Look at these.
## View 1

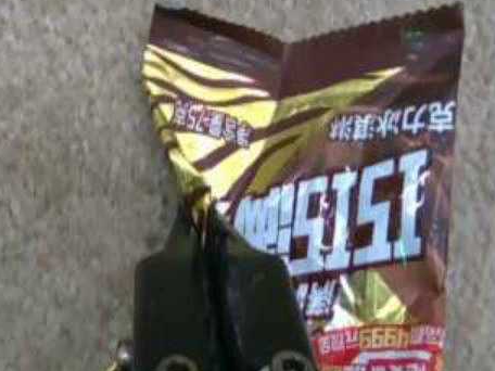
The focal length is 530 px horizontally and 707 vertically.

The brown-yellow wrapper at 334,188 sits 13 cm from the camera.
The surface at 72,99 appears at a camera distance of 13 cm.
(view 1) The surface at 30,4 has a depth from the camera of 13 cm.
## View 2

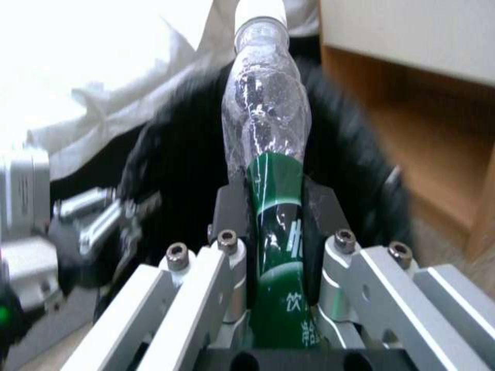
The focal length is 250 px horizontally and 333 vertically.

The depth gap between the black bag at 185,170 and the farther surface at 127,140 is 30 cm.
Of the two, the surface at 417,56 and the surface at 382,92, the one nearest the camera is the surface at 417,56.
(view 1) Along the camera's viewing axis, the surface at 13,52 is 13 cm out.
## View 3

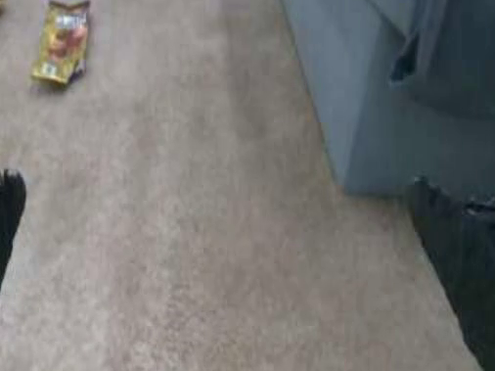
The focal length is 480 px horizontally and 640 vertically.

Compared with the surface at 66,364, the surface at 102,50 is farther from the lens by 35 cm.
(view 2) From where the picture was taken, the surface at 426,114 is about 71 cm away.
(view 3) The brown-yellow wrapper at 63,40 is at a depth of 76 cm.
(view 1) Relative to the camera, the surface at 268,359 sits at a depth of 10 cm.
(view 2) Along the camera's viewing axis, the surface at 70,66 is 44 cm out.
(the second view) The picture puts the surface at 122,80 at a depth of 48 cm.
